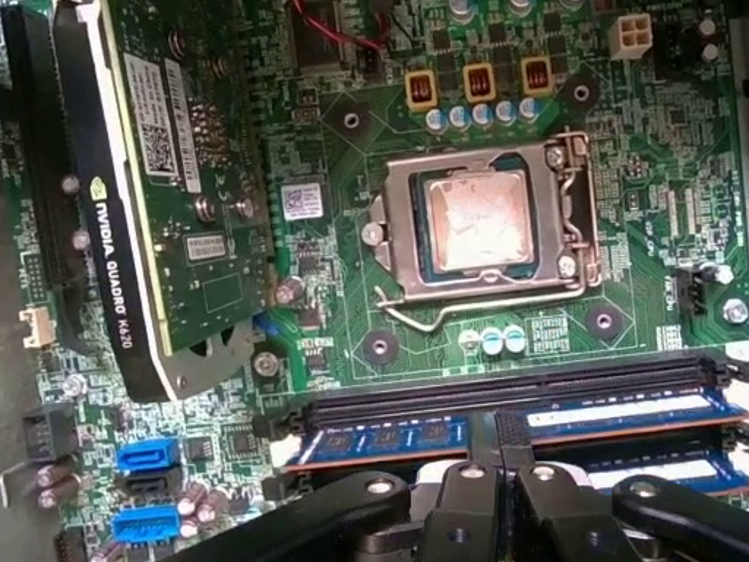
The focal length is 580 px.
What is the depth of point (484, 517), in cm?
9.7
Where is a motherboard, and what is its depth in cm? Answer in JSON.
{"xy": [426, 136], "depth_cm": 18.8}
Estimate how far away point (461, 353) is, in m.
0.194
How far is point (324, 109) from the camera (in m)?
0.189
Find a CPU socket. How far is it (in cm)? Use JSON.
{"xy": [492, 224], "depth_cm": 18.6}
